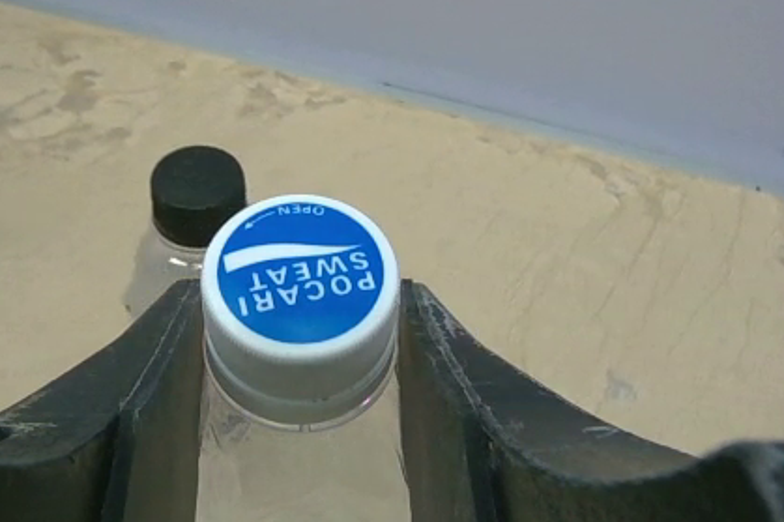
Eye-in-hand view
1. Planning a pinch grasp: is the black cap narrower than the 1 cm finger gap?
nope
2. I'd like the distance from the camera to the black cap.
23 cm
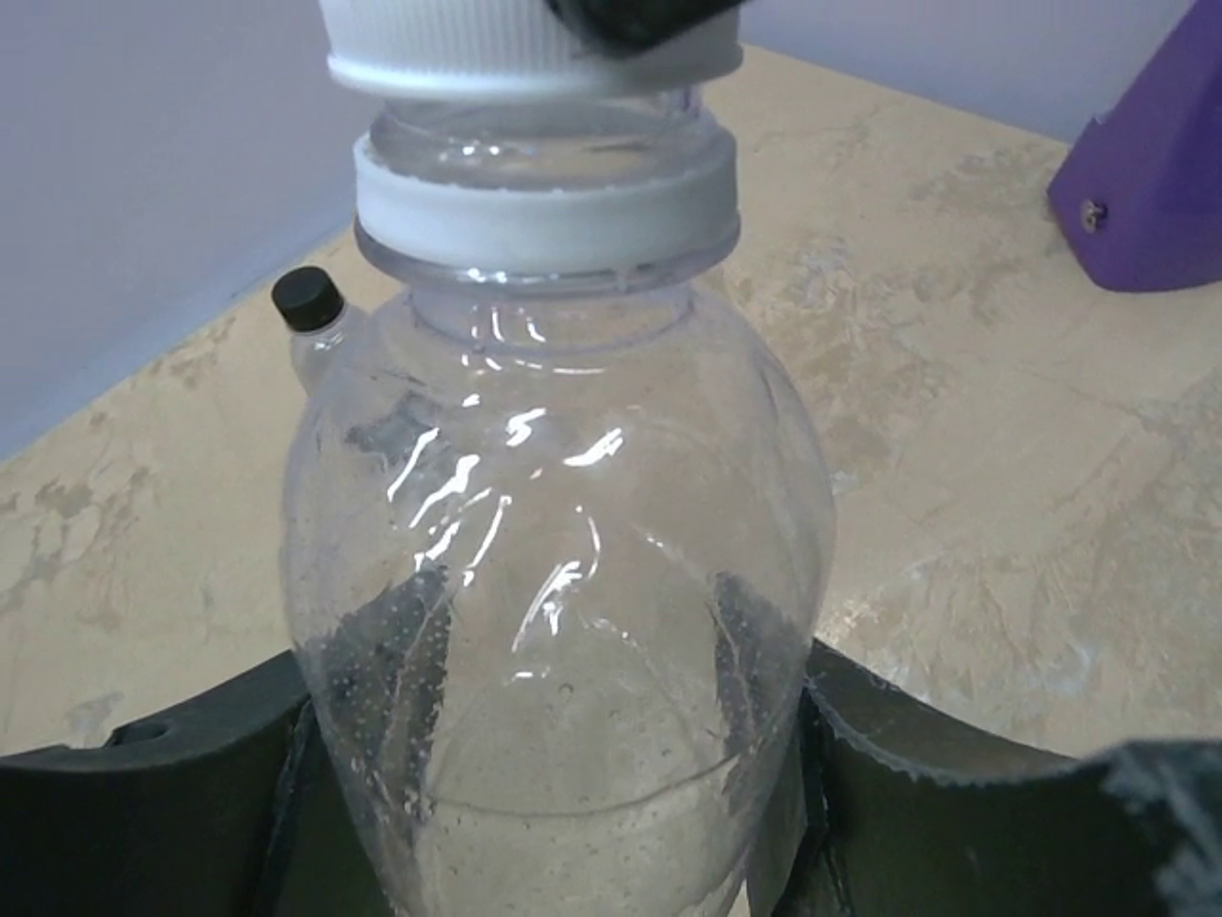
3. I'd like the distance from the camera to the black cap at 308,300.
35 cm
